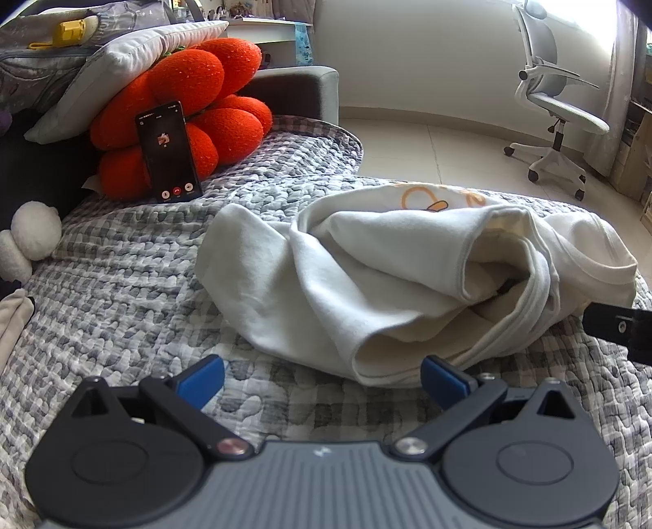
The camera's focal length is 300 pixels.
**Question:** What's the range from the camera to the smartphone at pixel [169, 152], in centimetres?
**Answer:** The camera is separated from the smartphone at pixel [169, 152] by 38.7 cm.

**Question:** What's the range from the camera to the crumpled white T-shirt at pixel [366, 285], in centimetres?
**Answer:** The camera is separated from the crumpled white T-shirt at pixel [366, 285] by 21.3 cm.

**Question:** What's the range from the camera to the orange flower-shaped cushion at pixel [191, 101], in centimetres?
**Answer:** The camera is separated from the orange flower-shaped cushion at pixel [191, 101] by 38.7 cm.

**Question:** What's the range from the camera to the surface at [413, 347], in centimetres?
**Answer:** The camera is separated from the surface at [413, 347] by 18.1 cm.

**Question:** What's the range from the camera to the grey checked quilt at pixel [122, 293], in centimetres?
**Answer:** The camera is separated from the grey checked quilt at pixel [122, 293] by 30.3 cm.

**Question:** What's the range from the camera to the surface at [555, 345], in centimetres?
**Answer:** The camera is separated from the surface at [555, 345] by 20.4 cm.

